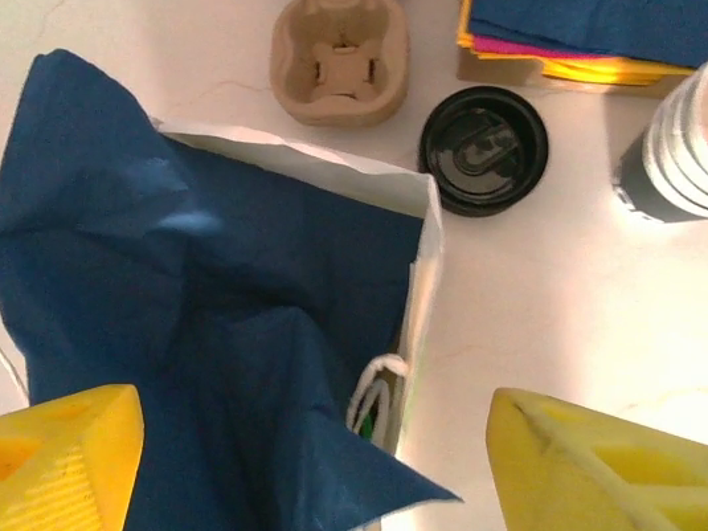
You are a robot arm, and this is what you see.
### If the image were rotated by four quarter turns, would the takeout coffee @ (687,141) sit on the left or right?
Right.

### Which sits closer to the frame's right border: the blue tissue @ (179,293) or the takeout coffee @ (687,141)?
The takeout coffee.

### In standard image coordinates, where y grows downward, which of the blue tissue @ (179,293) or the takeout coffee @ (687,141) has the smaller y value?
The takeout coffee.

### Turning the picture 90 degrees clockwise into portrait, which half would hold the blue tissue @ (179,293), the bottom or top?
Top.

